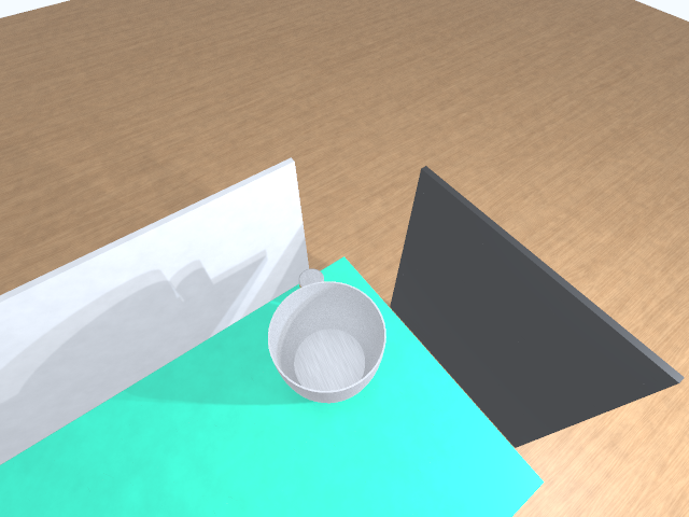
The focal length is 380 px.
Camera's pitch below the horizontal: 56°
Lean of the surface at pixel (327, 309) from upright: 12°
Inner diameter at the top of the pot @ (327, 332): 247 millimetres
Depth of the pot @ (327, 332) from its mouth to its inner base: 190 millimetres
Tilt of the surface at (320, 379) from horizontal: 0°
